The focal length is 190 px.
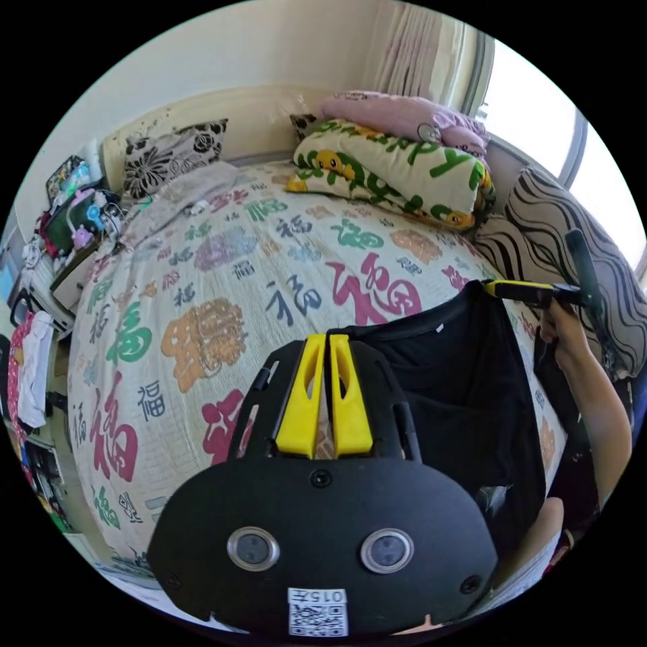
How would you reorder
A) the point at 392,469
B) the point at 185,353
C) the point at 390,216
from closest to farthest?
the point at 392,469 → the point at 185,353 → the point at 390,216

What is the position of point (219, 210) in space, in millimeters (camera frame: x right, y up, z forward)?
(-367, 416, 518)

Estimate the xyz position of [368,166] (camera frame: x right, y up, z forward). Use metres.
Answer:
(0.160, 0.596, 0.525)

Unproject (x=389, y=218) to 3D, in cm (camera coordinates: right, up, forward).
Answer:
(22.7, 39.1, 57.4)

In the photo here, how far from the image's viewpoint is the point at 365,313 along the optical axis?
0.35 metres

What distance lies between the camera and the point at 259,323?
31.9 cm

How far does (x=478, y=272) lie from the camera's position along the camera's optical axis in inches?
19.82

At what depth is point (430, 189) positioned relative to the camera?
46.0cm

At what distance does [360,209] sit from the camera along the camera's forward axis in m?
0.58

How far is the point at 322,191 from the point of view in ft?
2.01

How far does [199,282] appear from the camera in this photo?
14.13 inches

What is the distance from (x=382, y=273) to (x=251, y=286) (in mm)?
286

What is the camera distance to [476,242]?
583mm

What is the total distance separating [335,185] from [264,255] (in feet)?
1.46

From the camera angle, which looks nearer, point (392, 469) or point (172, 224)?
point (392, 469)

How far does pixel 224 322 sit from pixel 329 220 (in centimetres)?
41.1

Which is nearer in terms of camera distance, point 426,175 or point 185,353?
point 185,353

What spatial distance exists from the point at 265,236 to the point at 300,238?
94 mm

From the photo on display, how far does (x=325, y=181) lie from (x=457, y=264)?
1.809 feet

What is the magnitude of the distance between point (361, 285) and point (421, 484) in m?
0.37

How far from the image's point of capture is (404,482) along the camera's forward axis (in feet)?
0.14

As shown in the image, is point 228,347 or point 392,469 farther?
point 228,347

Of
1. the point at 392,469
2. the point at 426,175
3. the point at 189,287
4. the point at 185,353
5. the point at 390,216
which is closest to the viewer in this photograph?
the point at 392,469
